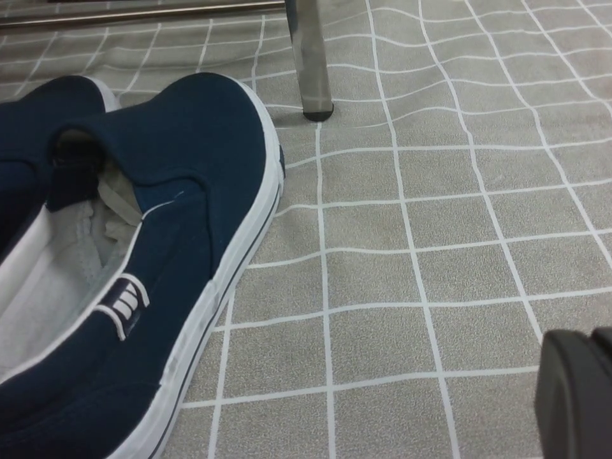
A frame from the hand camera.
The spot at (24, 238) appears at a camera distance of 24.0 centimeters.
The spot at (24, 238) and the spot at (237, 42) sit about 29.3 centimeters from each other.
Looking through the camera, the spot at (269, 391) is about 24.6 centimeters away.
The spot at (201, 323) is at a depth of 25.6 centimeters.
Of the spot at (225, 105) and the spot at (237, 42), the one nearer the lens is the spot at (225, 105).
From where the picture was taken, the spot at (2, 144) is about 28.5 centimeters away.
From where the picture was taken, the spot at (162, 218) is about 25.0 centimeters away.
